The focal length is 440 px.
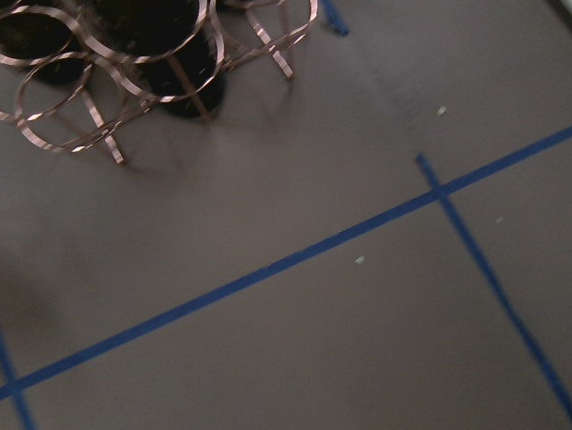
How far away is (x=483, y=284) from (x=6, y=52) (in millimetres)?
445

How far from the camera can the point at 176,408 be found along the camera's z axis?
349 mm

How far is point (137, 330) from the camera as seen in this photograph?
363 millimetres

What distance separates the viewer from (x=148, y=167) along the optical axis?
1.284 feet

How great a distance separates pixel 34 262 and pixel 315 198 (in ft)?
0.814

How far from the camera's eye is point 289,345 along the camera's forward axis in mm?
357

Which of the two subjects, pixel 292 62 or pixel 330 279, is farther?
pixel 292 62

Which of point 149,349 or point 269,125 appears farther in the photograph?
point 269,125

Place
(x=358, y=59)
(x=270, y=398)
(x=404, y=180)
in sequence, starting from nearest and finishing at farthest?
(x=270, y=398)
(x=404, y=180)
(x=358, y=59)

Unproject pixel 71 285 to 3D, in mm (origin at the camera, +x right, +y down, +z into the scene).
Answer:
(-182, 60, 372)

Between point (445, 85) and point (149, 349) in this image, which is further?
point (445, 85)

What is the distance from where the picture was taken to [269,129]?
1.297ft

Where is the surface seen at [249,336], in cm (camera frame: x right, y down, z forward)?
(-3.0, 10.0, 35.9)

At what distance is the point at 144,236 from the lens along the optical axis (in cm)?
37.9

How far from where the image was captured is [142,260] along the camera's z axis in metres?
0.375

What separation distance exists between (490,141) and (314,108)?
16.0 centimetres

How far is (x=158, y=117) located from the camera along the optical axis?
401 mm

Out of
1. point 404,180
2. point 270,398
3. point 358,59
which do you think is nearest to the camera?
point 270,398

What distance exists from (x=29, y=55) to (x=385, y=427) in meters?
0.427

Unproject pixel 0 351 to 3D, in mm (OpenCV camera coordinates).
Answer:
(-237, 113, 362)

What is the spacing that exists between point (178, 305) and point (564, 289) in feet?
1.055

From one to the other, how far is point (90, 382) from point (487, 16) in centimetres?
48.1

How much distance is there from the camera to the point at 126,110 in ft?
1.316
